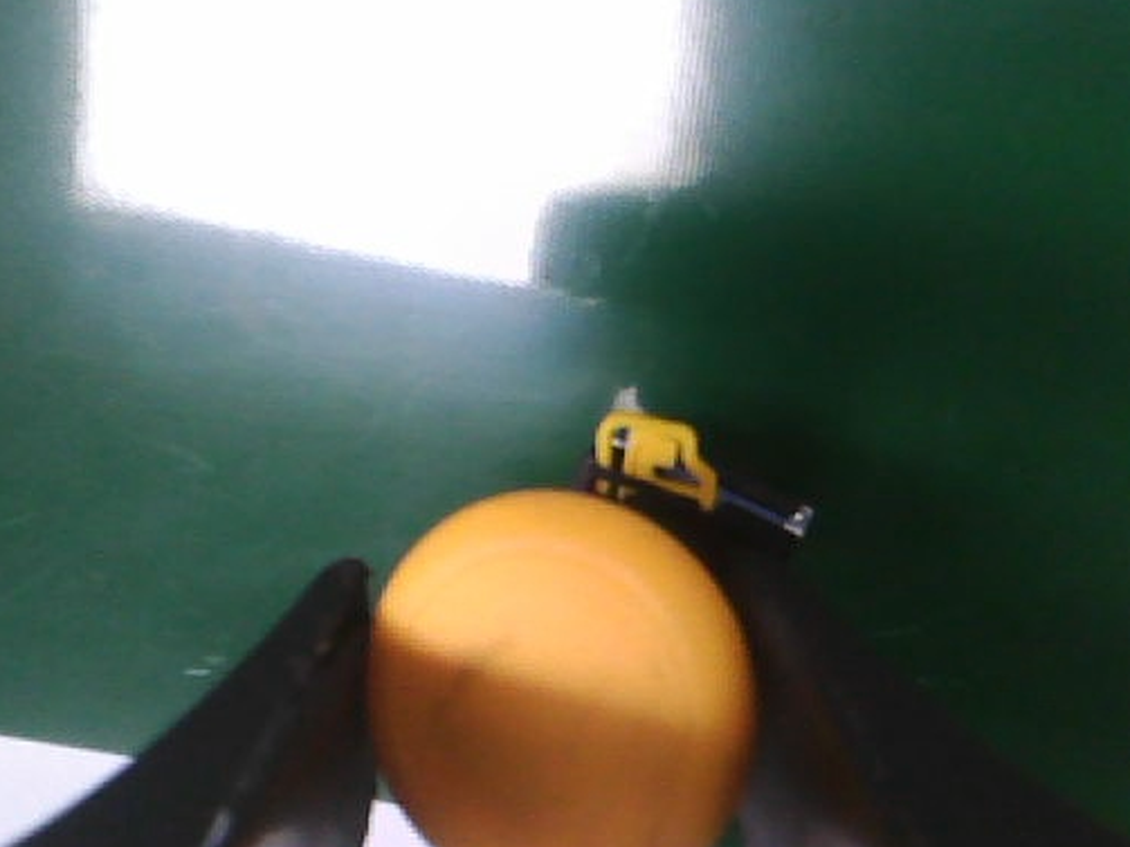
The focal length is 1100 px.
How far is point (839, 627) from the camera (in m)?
0.096
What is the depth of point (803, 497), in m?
0.181
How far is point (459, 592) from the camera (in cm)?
10.2
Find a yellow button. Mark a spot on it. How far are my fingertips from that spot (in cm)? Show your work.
Where the fingertips would meet: pixel (573, 645), depth ≈ 11.7 cm
Yellow button: pixel (560, 672), depth ≈ 10.1 cm
Forward = object depth - fingertip depth = 10.1 - 11.7 = -1.6 cm
Right of the fingertips ≈ -0.2 cm
Down from the fingertips ≈ -0.2 cm
Straight-line distance = √(forward² + right² + down²) = √((-1.6)² + (-0.2)² + (-0.2)²) = 1.6 cm
